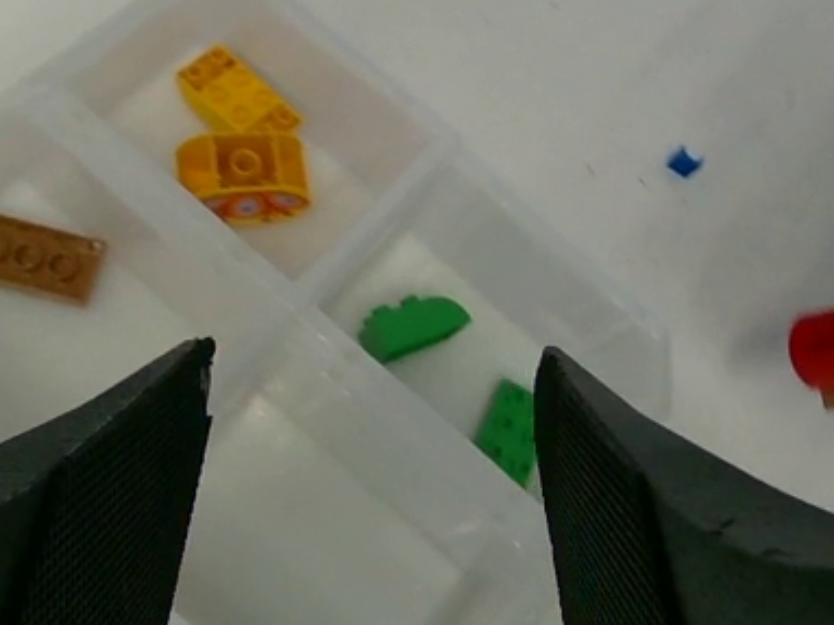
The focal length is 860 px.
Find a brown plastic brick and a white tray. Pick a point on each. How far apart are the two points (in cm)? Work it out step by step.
Brown plastic brick: at (1, 251), depth ≈ 38.5 cm
White tray: at (364, 589), depth ≈ 39.4 cm
Difference across the image ≈ 22.7 cm
Depth difference = 39.4 − 38.5 = 0.9 cm
Straight-line distance = √(difference across the image² + depth difference²) = √(22.7² + 0.9²) = 22.7 cm
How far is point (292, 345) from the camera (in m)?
0.346
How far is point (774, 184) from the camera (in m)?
0.560
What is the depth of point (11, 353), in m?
0.384
